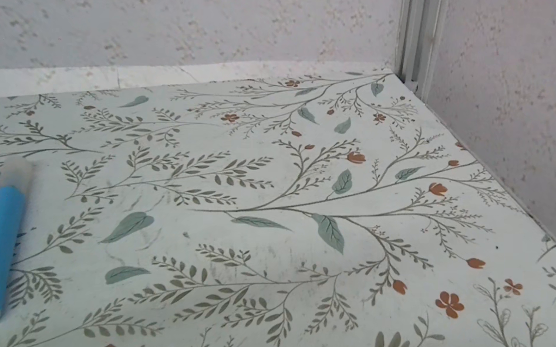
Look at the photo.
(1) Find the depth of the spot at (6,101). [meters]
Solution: Around 0.42 meters.
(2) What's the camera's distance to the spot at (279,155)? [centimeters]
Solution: About 34 centimeters from the camera.
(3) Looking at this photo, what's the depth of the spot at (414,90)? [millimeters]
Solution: I'd estimate 499 millimeters.
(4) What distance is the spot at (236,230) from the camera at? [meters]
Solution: The depth is 0.27 meters.
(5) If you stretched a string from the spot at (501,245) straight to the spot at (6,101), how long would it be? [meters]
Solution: It comes to 0.44 meters.
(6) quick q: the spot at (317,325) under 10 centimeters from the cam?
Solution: no
